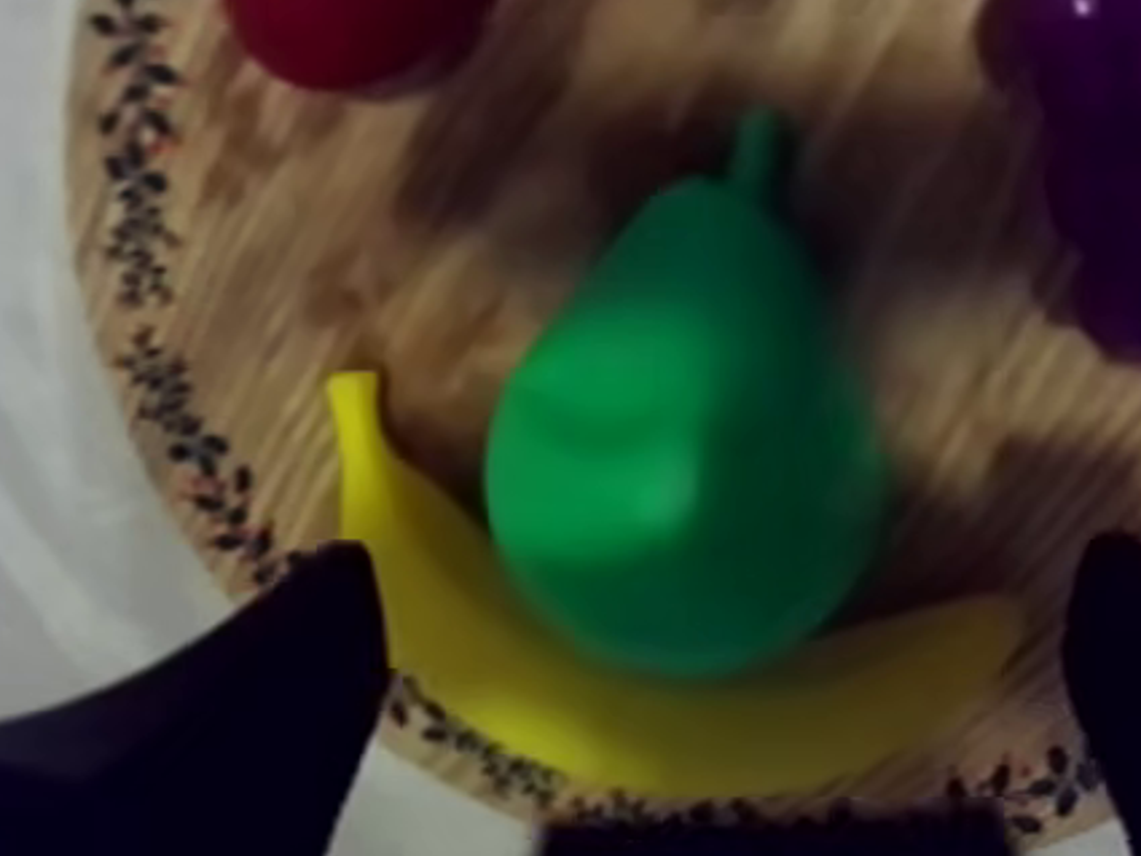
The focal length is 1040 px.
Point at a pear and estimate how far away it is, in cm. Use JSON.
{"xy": [680, 460], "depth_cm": 15.6}
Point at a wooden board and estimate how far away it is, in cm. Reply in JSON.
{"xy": [318, 232], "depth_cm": 22.3}
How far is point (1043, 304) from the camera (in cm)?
19.6
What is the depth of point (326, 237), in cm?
22.3
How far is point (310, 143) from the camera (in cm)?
21.8
